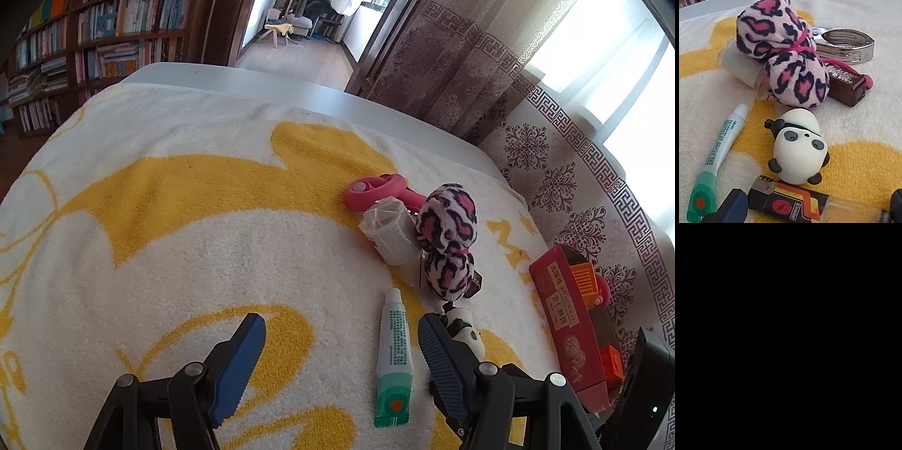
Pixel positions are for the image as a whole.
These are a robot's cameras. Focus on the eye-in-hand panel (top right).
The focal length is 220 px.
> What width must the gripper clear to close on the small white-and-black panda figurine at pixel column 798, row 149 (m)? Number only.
0.03
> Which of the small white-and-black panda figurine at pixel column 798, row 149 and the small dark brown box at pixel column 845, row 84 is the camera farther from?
small dark brown box
